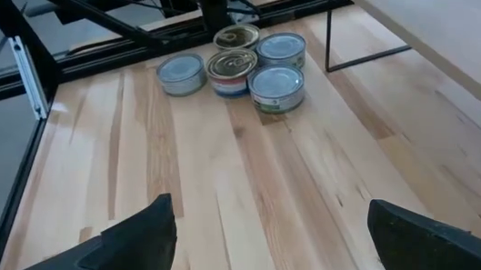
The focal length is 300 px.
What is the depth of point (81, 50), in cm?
66.4
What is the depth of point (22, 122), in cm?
54.8
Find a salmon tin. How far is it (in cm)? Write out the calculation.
Pixel: (231, 64)
Edges: (206, 73), (249, 73)
Span in the image = 249 - 206 = 43 px
True span ≈ 7.1 cm
Depth = focal length × true span / span in the image = 300 × 7.1 / 43 = 49.5 cm
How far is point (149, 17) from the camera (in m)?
0.77
